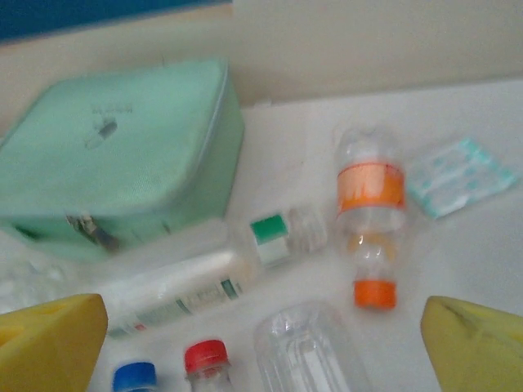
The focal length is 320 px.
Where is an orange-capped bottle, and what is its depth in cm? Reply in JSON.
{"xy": [372, 212], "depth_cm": 25.5}
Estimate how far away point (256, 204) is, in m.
0.35
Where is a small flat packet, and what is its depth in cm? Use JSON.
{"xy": [458, 175], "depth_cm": 31.2}
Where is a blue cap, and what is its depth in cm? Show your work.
Pixel: (135, 377)
Edge pixels: (113, 376), (156, 376)
Size in pixels = 156 - 113 = 43 px
Actual size ≈ 3.0 cm
Distance = focal length × actual size / size in pixels = 320 × 3.0 / 43 = 22.3 cm
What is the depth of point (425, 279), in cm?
26.2
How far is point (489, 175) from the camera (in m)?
0.30
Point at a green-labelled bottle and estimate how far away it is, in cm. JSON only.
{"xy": [204, 273], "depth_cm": 25.3}
